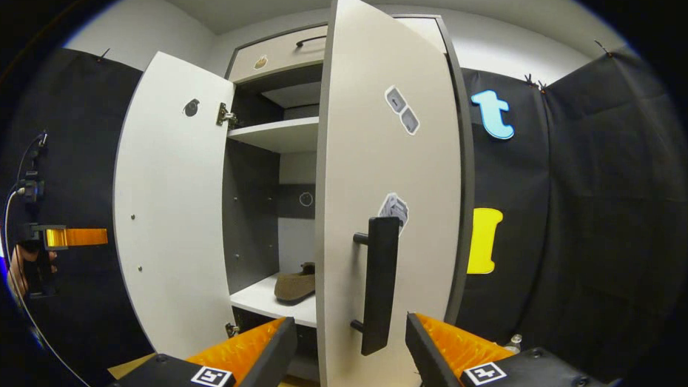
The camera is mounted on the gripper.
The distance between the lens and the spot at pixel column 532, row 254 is 75 centimetres.
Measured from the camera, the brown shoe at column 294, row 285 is 50 centimetres away.
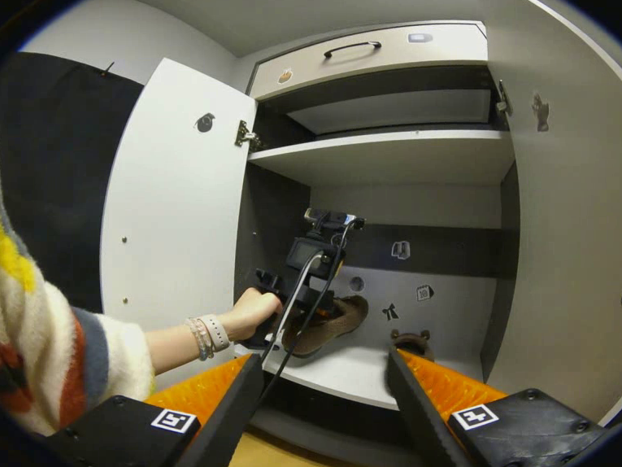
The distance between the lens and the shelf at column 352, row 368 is 43 centimetres.
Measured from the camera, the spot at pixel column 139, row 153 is 31 centimetres away.
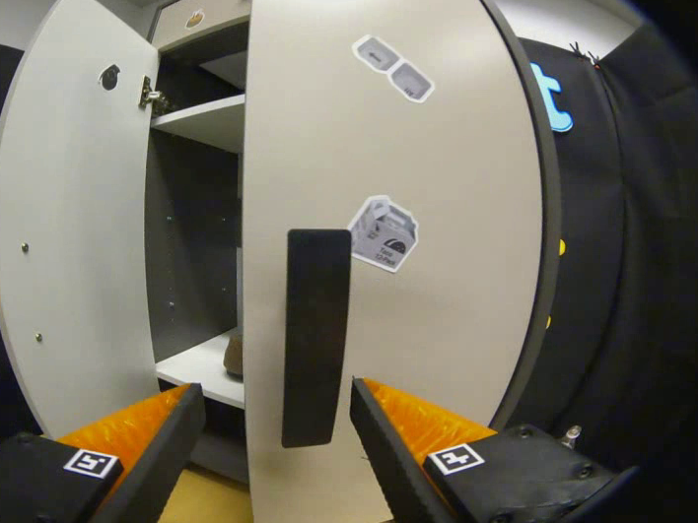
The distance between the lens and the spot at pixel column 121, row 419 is 8 centimetres.
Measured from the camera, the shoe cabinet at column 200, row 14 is 30 centimetres away.
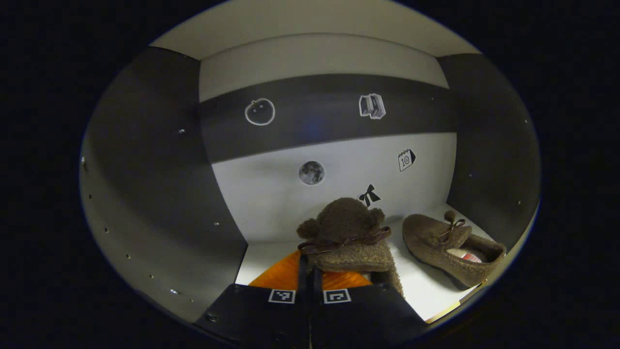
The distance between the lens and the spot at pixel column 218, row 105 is 18 centimetres.
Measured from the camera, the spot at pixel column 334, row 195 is 25 centimetres away.
